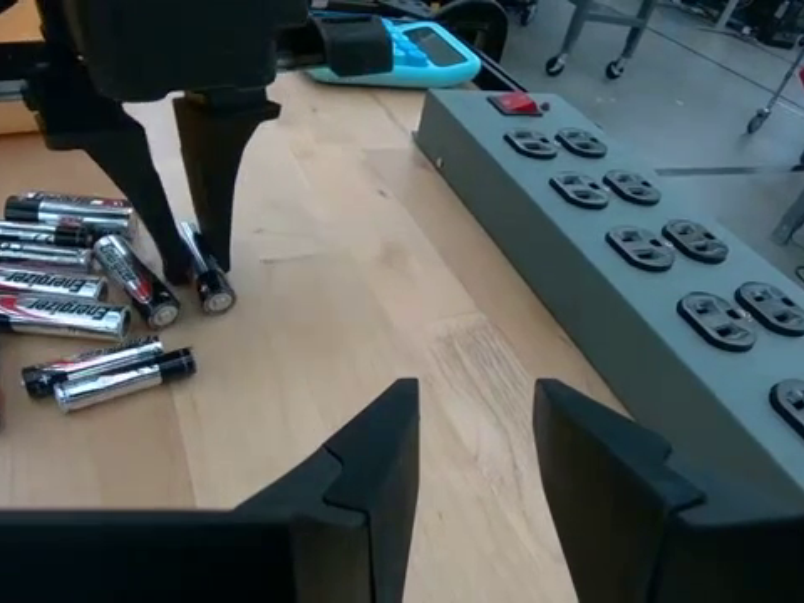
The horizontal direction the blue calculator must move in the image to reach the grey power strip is right.
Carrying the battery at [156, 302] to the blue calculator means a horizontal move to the right in the frame.
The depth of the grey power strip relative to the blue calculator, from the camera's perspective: closer.
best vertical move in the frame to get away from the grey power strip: up
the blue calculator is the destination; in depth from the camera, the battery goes farther
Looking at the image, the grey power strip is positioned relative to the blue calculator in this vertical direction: down.
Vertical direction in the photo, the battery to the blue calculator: up.
